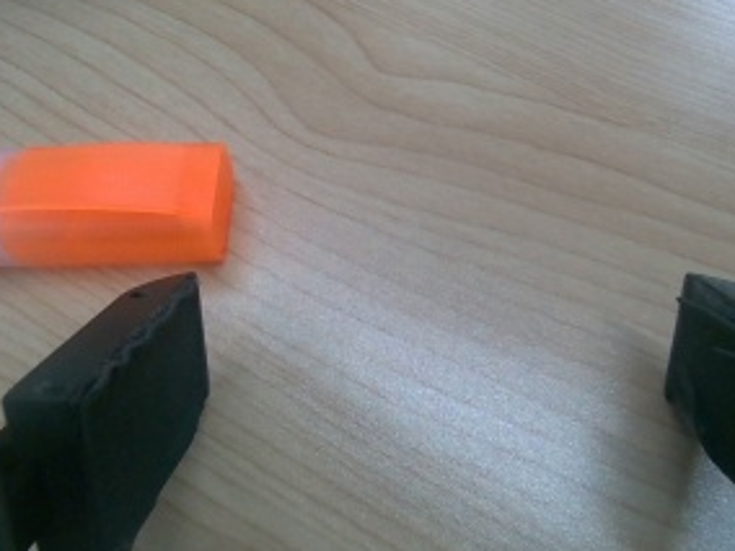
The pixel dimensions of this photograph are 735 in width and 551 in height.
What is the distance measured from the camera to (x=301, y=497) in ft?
0.309

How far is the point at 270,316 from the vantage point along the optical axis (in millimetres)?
109

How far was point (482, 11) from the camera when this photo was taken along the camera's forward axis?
0.488ft

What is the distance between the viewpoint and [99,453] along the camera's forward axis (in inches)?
2.42

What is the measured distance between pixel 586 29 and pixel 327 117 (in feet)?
0.240

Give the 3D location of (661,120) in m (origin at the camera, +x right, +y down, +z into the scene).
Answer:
(0.069, -0.037, 0.129)

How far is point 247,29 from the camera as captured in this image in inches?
5.82

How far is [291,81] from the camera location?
138mm

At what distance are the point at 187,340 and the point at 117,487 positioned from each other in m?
0.023

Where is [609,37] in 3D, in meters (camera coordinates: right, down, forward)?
(0.063, -0.062, 0.143)

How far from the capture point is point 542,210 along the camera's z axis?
0.118m

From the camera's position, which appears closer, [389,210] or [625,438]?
[625,438]

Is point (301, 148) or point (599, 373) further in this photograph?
point (301, 148)

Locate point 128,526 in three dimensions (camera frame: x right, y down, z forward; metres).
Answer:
(-0.028, 0.029, 0.066)

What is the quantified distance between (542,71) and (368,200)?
0.058 metres

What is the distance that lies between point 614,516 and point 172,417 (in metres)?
0.071

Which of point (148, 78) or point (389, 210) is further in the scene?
point (148, 78)

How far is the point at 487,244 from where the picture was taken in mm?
115

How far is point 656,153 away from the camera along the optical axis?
0.124 metres

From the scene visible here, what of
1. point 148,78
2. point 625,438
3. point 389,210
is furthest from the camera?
point 148,78

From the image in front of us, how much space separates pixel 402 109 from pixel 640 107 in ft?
0.186

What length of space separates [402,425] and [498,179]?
2.27 inches

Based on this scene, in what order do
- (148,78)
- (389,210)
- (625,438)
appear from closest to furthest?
(625,438), (389,210), (148,78)
